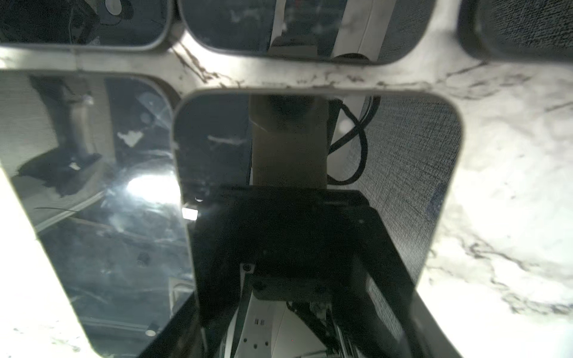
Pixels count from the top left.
Tell me if the spot at [54, 170] is beyond 6 inches from the camera. no
Which of the spot at [178, 39] and the spot at [72, 286] is at the greater distance from the camera? spot at [72, 286]
Find the depth of the spot at [134, 308]. Give it in inches. Digits only. 4
What's nearer the camera in this picture, the spot at [77, 339] or the spot at [88, 163]? spot at [88, 163]
Tell me how far into the scene the spot at [48, 120] sits, measured from the camera. Give it in inches. Digits only. 3
how far apart the spot at [178, 39] and the spot at [54, 170]
Give it in inches. Digits only. 3
